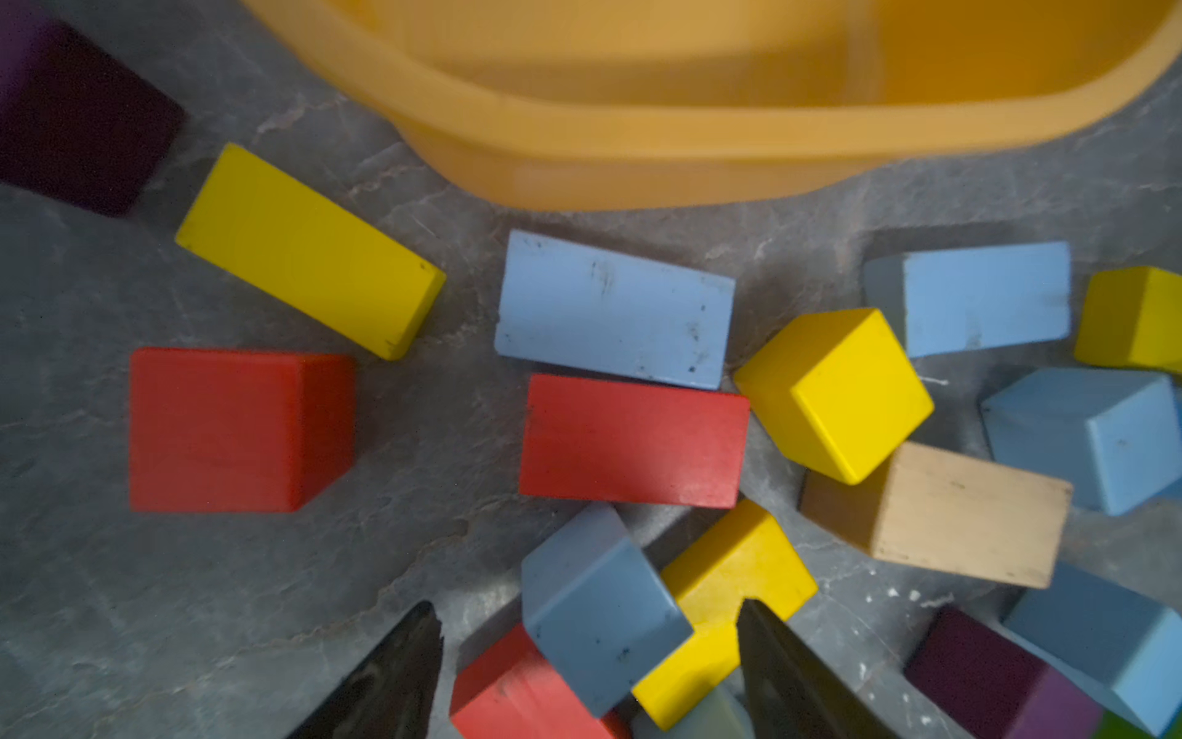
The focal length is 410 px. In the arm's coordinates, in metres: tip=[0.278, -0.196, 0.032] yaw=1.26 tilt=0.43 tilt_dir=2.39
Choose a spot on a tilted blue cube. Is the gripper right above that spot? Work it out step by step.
Tilted blue cube: pixel (595, 608)
Going straight down, the gripper lands at: (588, 606)
Error right in the picture ≈ 0.001 m
Error up in the picture ≈ 0.000 m
Picture right, in the arm's axes = (cos(yaw), sin(yaw)) = (cos(1.26), sin(1.26)) = (0.306, 0.952)
Picture up, in the arm's axes = (-sin(yaw), cos(yaw)) = (-0.952, 0.306)
Move = error right × picture right + error up × picture up = 0.001 × (0.306, 0.952) + 0.000 × (-0.952, 0.306) = (0.000, 0.001) m
Goal = tip + move = (0.278, -0.196) + (0.000, 0.001) = (0.278, -0.195) m
Distance to move = √(0.000² + 0.001²) = 0.001 m
Lined up (within 0.02 m)? 0.001 < 0.02, so yes
